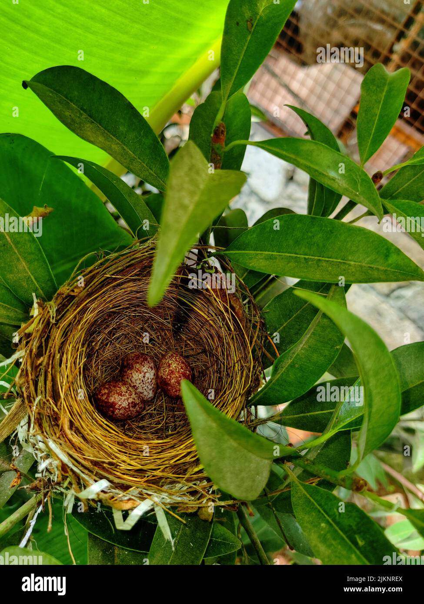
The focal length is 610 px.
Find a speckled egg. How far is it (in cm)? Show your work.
Position in the image: (118, 401)
Edges: (94, 393), (142, 409)
Span in the image = √((142 - 94)² + (409 - 393)²) = 51 px
Actual span ≈ 2.5 cm
Distance = focal length × actual span / span in the image = 610 × 2.5 / 51 = 29.9 cm
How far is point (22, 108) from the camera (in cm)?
25.5
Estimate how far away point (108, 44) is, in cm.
23.6
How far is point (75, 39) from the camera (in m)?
0.233
